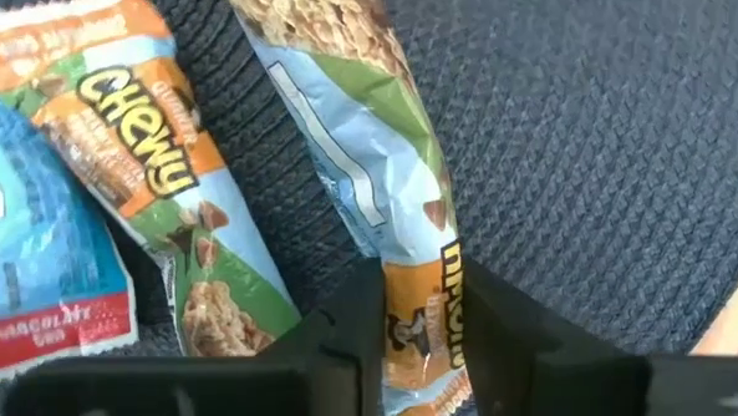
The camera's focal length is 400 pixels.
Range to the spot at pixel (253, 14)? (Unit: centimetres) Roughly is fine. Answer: ~9cm
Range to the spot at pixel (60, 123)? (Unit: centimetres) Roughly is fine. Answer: ~9cm
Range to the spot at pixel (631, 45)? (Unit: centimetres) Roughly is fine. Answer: ~11cm
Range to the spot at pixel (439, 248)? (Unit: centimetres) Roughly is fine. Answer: ~9cm
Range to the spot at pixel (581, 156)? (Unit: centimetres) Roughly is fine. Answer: ~11cm
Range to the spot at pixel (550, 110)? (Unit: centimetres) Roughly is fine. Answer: ~11cm
